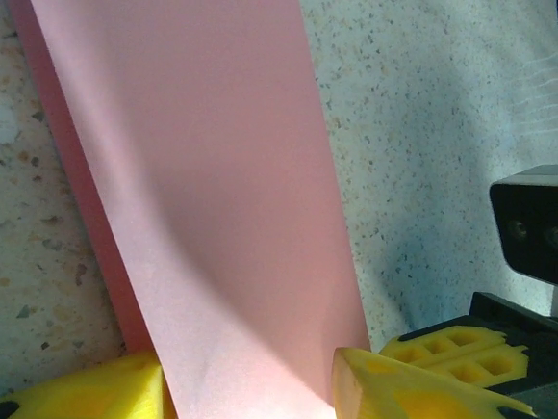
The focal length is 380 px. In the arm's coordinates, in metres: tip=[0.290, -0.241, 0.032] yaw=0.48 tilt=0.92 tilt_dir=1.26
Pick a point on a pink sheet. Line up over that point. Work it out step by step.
Pink sheet: at (195, 153)
Spot straight below the gripper: (207, 354)
Error right in the image ≈ -0.006 m
Error up in the image ≈ 0.058 m
Image right, in the arm's axes = (cos(yaw), sin(yaw)) = (cos(0.48), sin(0.48)) = (0.887, 0.462)
Image up, in the arm's axes = (-sin(yaw), cos(yaw)) = (-0.462, 0.887)
Move = error right × image right + error up × image up = -0.006 × (0.887, 0.462) + 0.058 × (-0.462, 0.887) = (-0.032, 0.049) m
Goal = tip + move = (0.290, -0.241) + (-0.032, 0.049) = (0.258, -0.192) m
Distance to move = √((-0.032)² + 0.049²) = 0.059 m
Lined up before the move (within 0.02 m)? 0.059 ≥ 0.02, so no
